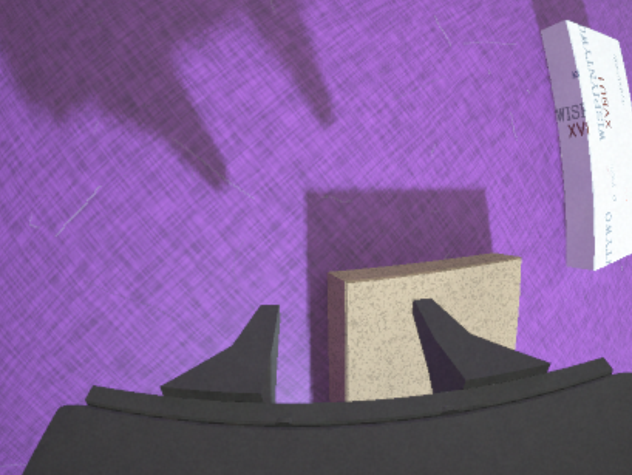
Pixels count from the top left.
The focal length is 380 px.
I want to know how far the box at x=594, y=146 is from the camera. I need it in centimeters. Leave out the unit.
17.5
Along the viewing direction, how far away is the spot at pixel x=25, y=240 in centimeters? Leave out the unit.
12.0
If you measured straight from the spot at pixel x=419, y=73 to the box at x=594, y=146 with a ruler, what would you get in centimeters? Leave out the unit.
11.6
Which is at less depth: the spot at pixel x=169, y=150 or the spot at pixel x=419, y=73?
spot at pixel x=169, y=150
